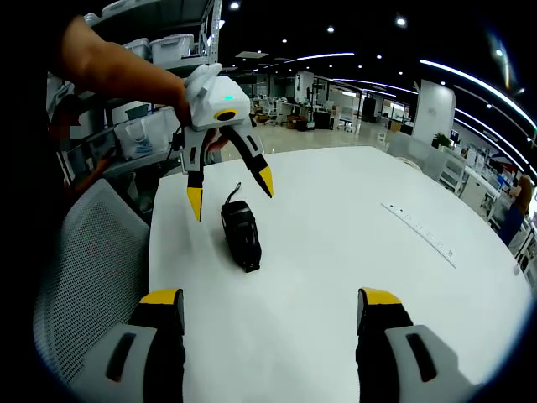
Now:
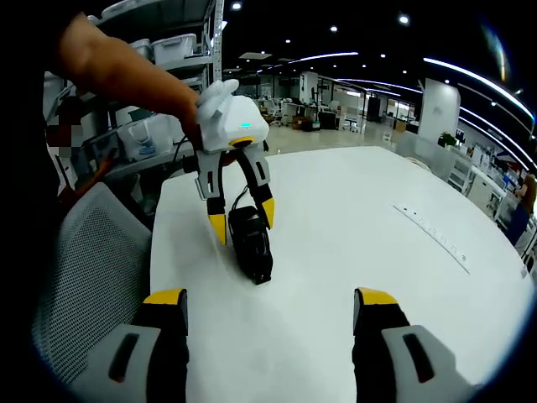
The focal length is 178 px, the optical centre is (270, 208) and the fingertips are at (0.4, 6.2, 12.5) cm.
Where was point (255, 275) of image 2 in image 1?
[245, 263]
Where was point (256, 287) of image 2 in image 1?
[246, 277]
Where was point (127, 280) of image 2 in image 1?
[128, 273]
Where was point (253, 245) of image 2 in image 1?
[243, 234]
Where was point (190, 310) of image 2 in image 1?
[186, 309]
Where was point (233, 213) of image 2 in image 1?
[226, 207]
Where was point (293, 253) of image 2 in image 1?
[283, 249]
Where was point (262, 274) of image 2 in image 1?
[251, 262]
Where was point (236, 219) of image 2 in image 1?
[228, 212]
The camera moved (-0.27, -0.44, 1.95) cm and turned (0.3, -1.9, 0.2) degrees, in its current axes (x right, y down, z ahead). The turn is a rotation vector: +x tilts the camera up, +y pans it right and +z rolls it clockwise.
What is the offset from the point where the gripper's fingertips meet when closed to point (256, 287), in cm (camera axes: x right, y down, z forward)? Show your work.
Match in image 1: (246, 277)
Lens distortion: small
Corrected for the turn = (246, 277) rotated by (-0.3, 1.9, -0.2) degrees = (252, 278)
Parallax in y = 278 - 287 = -9 px, too small to triangulate
Depth ≈ 23.6 cm
Right of the camera ≈ -2.0 cm
Down from the camera ≈ 11.4 cm
From the fingertips = (right, down, depth) - fingertips = (-2.0, 11.4, 23.6) - (0.4, 6.2, 12.5) = (-2.4, 5.2, 11.1) cm
Between the fingers? no
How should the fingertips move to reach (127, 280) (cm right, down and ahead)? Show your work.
Match in image 1: (128, 273)
Lens distortion: large, but it has little effect on this depth
Corrected for the turn = (128, 273) rotated by (-0.3, 1.9, -0.2) degrees = (137, 273)
Parallax in x = 137 - 127 = 10 px
Pixels from centre = 137 - 270 = -133 px
Depth = (focal length * move right - pixels from centre * move ahead) / parallax = (178 * (-0.27) - (-133) * 1.95) / 10 = (-48.06 - (-259.35)) / 10 = 211.29 / 10 = 21.1 cm
Right of the camera ≈ -24.3 cm
Down from the camera ≈ 12.3 cm
From the fingertips = (right, down, depth) - fingertips = (-24.3, 12.3, 21.1) - (0.4, 6.2, 12.5) = (-24.7, 6.1, 8.6) cm
Between the fingers? no
